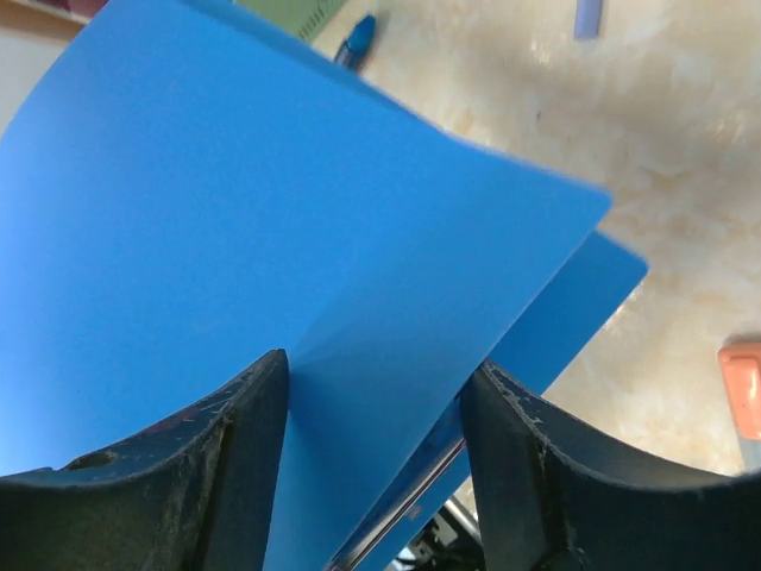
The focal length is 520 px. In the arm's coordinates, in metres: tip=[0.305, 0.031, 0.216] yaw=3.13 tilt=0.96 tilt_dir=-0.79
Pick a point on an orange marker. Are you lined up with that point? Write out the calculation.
Orange marker: pixel (747, 359)
Spot straight below the gripper: (375, 360)
Error right in the image: about 0.060 m
Error up in the image: about -0.037 m
Image right, in the arm's axes = (cos(yaw), sin(yaw)) = (cos(3.13), sin(3.13)) = (-1.000, 0.012)
Image up, in the arm's axes = (-sin(yaw), cos(yaw)) = (-0.012, -1.000)
Move = error right * image right + error up * image up = 0.060 * (-1.000, 0.012) + (-0.037) * (-0.012, -1.000) = (-0.060, 0.038) m
Target = tip + move = (0.305, 0.031) + (-0.060, 0.038) = (0.245, 0.069) m
Distance to move = sqrt((-0.060)^2 + 0.038^2) = 0.071 m
Lined up (within 0.02 m)? 0.071 >= 0.02, so no
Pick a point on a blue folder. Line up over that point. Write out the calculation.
Blue folder: pixel (230, 213)
Spot straight below the gripper: (375, 360)
Error right in the image: about -0.055 m
Error up in the image: about 0.038 m
Image right, in the arm's axes = (cos(yaw), sin(yaw)) = (cos(3.13), sin(3.13)) = (-1.000, 0.012)
Image up, in the arm's axes = (-sin(yaw), cos(yaw)) = (-0.012, -1.000)
Move = error right * image right + error up * image up = -0.055 * (-1.000, 0.012) + 0.038 * (-0.012, -1.000) = (0.055, -0.039) m
Target = tip + move = (0.305, 0.031) + (0.055, -0.039) = (0.360, -0.008) m
Distance to move = sqrt(0.055^2 + (-0.039)^2) = 0.067 m
Lined up already (within 0.02 m)? 0.067 >= 0.02, so no
